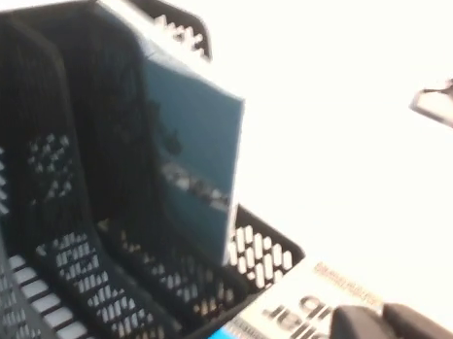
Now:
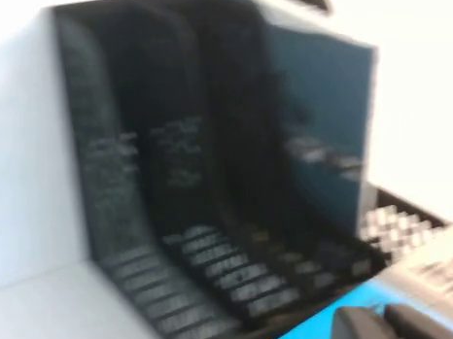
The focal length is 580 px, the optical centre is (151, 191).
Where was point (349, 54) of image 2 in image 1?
[217, 101]
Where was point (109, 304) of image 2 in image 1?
out of view
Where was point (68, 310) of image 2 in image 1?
out of view
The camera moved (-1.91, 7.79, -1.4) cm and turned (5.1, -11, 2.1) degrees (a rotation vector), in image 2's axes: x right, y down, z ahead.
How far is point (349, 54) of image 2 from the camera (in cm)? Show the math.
In image 1: (217, 101)
Lens distortion: small
With the camera's turn undone = (217, 101) rotated by (-5.1, 11, -2.1) degrees = (330, 146)
Disparity in y = 146 - 54 = 92 px
Pixels from centre = 146 - 191 = -45 px
Depth = (focal length · move down - pixels from centre · move ahead) / disparity = (580 · 7.79 - (-45) · (-1.4)) / 92 = (4518.2 - 63) / 92 = 4455.2 / 92 = 48.4 cm
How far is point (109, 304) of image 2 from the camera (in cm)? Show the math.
In image 1: out of view, so can't triangulate
Depth by eye ≈ 58.8 cm
